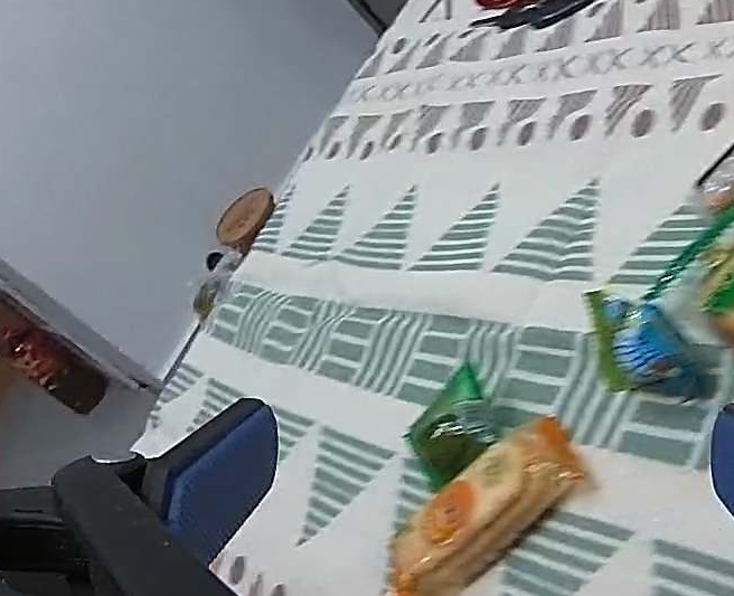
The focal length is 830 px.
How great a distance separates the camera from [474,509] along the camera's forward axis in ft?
1.123

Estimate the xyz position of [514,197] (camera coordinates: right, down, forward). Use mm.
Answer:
(88, -60, 494)

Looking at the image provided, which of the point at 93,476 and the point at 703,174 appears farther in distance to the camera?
the point at 703,174

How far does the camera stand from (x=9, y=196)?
1444mm

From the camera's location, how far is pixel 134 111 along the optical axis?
1.564 metres

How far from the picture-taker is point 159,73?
1.585 meters

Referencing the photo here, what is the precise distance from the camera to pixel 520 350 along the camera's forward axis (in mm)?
412

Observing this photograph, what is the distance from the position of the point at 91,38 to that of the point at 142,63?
0.117 m

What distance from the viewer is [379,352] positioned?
0.507m

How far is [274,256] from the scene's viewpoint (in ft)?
2.221

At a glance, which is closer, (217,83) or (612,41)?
(612,41)

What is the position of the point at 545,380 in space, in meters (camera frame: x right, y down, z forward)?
(0.083, 0.040, 0.389)

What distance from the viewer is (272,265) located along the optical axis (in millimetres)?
671

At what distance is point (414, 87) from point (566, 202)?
25.9 centimetres

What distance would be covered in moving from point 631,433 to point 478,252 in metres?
0.180

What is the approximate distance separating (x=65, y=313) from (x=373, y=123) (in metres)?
1.068

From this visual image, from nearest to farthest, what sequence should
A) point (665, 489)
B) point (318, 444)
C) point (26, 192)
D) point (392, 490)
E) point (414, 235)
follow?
point (665, 489) → point (392, 490) → point (318, 444) → point (414, 235) → point (26, 192)

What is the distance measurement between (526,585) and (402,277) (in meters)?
0.248

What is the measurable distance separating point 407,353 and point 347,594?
14.9 centimetres

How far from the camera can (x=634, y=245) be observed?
396mm

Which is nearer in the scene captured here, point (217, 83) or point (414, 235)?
point (414, 235)

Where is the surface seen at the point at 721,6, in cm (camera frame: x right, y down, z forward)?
(21.2, -17.6, 45.2)

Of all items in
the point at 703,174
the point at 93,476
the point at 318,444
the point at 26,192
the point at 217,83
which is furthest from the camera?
the point at 217,83
